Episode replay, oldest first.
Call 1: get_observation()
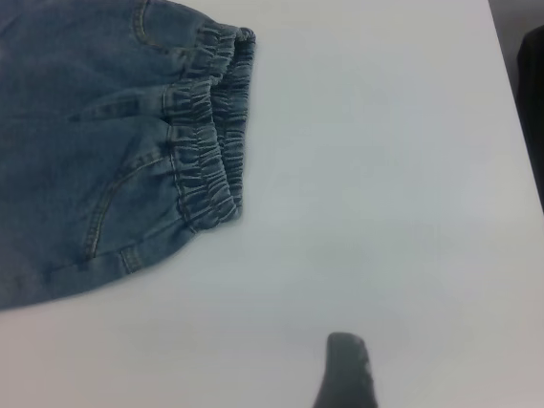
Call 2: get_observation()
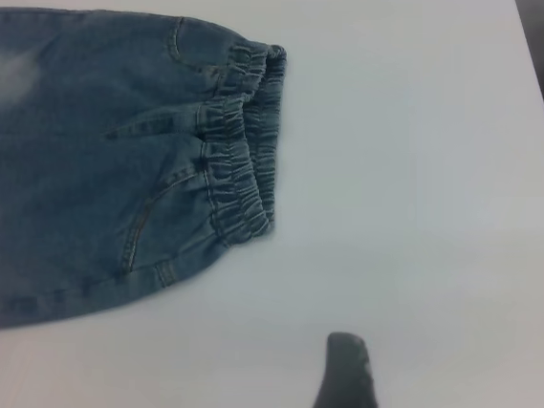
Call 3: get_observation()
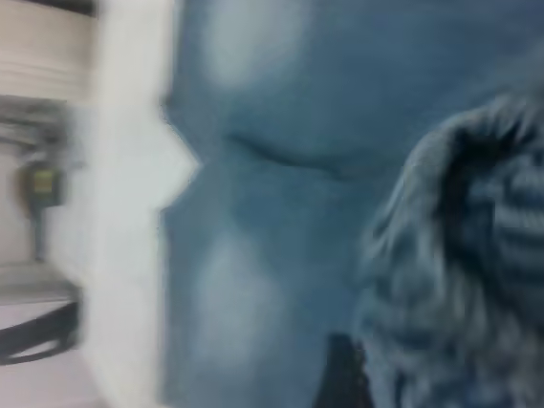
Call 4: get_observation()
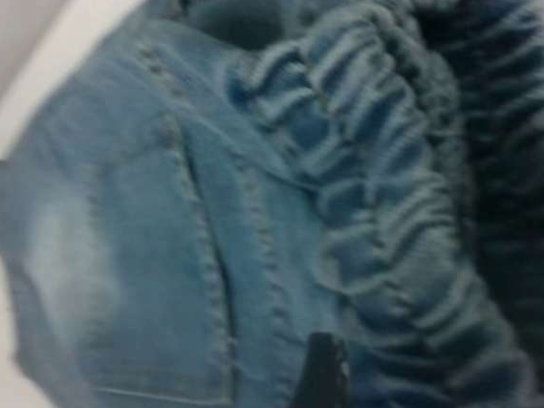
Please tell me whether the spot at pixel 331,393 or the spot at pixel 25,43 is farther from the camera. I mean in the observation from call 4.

spot at pixel 25,43

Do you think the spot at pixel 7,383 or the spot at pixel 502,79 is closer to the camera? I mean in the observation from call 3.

spot at pixel 502,79

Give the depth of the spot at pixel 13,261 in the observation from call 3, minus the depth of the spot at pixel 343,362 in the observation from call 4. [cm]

280.3

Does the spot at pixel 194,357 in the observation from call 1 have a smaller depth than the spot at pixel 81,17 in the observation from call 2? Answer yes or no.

Yes

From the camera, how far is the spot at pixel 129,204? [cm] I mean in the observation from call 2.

50.9

